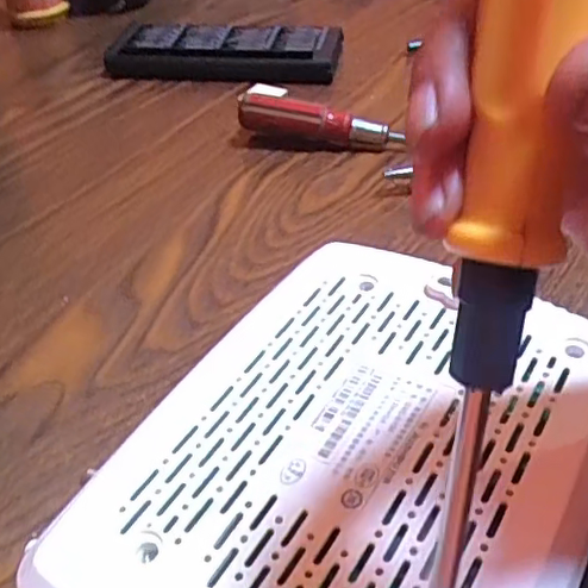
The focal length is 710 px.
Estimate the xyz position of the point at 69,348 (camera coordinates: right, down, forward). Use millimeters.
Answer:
(-90, 22, 289)

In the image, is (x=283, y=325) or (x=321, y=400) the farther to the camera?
(x=283, y=325)

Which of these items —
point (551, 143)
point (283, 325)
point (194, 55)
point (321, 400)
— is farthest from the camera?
point (194, 55)

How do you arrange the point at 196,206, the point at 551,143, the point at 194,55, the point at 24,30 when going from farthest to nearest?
the point at 24,30 → the point at 194,55 → the point at 196,206 → the point at 551,143

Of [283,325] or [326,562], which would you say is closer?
[326,562]

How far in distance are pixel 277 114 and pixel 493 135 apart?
0.966 ft

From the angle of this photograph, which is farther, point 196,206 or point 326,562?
point 196,206

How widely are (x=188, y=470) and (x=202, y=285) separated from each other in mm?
124

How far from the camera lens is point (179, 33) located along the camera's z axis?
1.633 feet

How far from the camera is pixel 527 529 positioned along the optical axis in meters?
0.181

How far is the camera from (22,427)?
0.262 meters

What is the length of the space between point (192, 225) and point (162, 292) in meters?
0.049

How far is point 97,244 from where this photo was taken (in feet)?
1.127

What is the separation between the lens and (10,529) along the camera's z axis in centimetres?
23.0

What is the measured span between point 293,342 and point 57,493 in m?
0.093

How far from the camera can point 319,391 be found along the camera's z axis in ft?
0.730

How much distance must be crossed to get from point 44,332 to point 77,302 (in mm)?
21

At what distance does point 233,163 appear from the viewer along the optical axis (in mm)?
394

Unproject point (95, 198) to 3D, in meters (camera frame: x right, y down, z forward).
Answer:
(-0.103, -0.050, 0.372)

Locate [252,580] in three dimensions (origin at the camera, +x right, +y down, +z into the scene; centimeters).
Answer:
(-1.0, 7.1, 17.7)

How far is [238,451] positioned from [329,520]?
0.035 m

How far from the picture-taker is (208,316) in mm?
301

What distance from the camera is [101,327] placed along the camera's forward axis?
0.298 m
